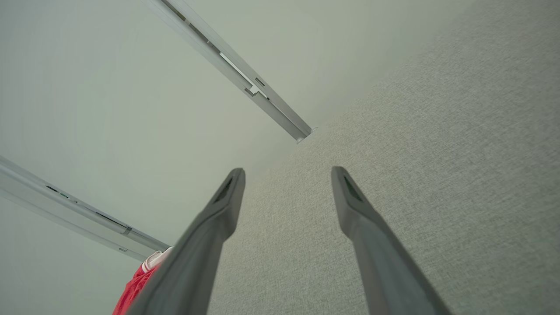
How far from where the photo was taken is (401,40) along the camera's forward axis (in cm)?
62.2

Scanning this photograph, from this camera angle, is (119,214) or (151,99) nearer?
(151,99)

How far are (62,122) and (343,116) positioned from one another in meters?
1.049

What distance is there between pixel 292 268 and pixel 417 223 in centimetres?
14.7

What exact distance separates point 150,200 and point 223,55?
769 millimetres

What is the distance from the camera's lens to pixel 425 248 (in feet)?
0.558

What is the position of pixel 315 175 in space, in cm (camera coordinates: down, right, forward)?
(2.7, 5.5, 33.6)

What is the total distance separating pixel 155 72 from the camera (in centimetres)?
70.4

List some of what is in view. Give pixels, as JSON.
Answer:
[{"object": "garment", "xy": [134, 288]}]

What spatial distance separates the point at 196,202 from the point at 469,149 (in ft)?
3.380

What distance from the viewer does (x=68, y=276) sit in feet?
2.999

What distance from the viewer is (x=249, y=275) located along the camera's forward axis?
306mm

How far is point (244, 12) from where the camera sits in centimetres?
59.8

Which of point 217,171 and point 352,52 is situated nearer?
point 352,52

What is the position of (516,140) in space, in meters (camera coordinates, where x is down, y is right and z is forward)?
(-0.014, 0.190, 0.166)

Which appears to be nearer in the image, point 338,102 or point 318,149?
point 318,149

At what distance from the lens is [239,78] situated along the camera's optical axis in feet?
2.316

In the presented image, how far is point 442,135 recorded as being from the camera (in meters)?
0.217
